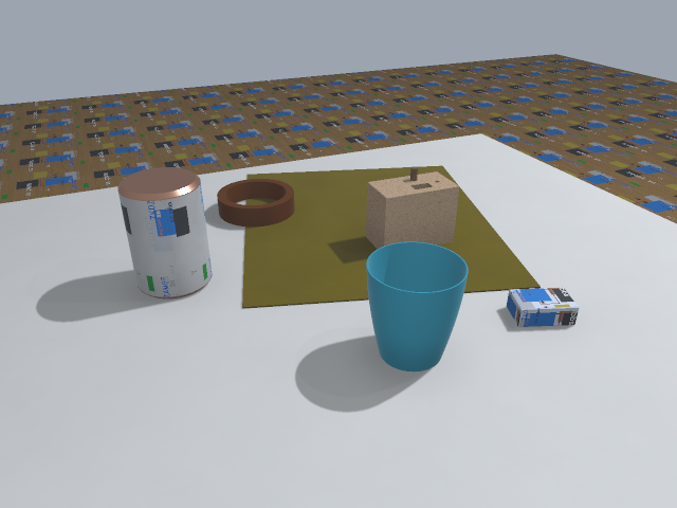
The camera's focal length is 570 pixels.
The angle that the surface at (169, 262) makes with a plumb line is 0°.
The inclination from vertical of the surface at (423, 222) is 0°.
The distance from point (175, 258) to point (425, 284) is 231 mm.
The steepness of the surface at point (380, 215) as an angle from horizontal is 90°.
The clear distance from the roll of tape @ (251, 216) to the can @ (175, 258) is 94 mm.
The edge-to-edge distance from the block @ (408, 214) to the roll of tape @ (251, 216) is 106 mm.
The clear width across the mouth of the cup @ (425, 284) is 76 mm.
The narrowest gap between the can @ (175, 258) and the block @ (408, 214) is 182 mm.
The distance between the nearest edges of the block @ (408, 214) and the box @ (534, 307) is 130 mm.
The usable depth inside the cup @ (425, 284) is 77 mm.
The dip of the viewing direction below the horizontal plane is 29°.
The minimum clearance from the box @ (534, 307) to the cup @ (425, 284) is 74 mm.
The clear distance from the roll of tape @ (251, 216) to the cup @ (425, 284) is 241 mm.
